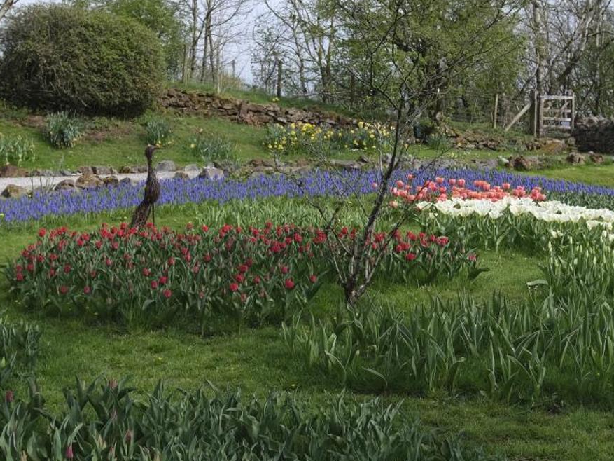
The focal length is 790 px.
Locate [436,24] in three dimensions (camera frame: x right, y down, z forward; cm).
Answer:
(322, -512, 1944)

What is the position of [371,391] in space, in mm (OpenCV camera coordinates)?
(386, 962, 4734)

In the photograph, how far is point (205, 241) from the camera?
726 centimetres

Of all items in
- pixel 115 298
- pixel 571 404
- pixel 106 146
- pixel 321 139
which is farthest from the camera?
pixel 106 146

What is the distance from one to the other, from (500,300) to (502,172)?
12220mm

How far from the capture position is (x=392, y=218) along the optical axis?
10.3 metres

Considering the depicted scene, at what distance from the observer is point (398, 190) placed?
33.3 ft

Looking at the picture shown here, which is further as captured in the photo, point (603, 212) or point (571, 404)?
point (603, 212)

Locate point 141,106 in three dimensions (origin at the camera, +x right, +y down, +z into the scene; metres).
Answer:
(-4.30, -3.22, 20.46)

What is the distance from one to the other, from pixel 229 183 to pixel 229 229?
18.4ft

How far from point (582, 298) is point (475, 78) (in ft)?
42.0

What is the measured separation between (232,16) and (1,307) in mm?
31140

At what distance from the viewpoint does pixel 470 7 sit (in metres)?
20.6

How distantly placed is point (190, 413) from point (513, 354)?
2059 millimetres

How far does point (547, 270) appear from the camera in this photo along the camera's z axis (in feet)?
23.1

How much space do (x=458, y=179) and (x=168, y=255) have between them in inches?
290

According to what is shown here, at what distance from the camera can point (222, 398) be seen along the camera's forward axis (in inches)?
156

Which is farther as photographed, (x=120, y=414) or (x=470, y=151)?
(x=470, y=151)

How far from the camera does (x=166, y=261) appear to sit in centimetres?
644

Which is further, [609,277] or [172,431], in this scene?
[609,277]

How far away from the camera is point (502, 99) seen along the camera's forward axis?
31.9m

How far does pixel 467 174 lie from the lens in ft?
51.5

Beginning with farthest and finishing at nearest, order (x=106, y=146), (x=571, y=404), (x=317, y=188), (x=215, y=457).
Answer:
(x=106, y=146), (x=317, y=188), (x=571, y=404), (x=215, y=457)
